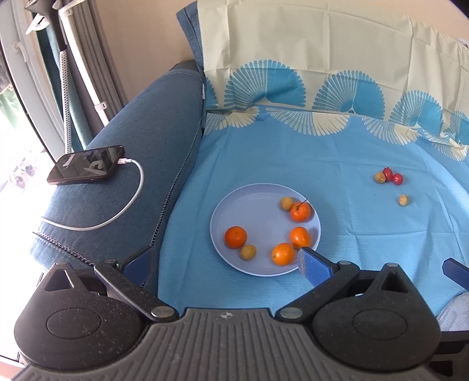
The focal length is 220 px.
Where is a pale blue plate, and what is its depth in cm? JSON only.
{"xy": [251, 207], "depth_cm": 42.8}
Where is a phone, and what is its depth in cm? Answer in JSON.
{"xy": [90, 166], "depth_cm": 30.5}
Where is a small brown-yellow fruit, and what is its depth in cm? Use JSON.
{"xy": [248, 251], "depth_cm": 35.1}
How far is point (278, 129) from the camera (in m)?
0.604
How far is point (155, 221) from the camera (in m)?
0.379
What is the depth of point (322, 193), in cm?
44.8
